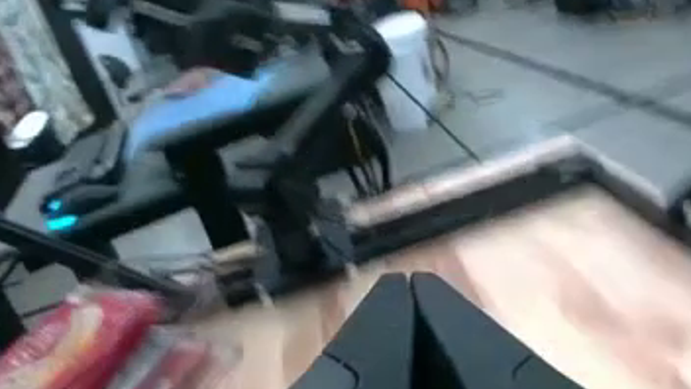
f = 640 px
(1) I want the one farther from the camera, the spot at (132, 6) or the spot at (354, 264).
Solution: spot at (354, 264)
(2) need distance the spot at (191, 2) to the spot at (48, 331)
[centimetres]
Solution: 32.8
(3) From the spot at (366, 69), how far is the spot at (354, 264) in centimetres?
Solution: 25.8
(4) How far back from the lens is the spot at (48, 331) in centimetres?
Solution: 58.1
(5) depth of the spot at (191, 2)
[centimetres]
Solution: 57.5
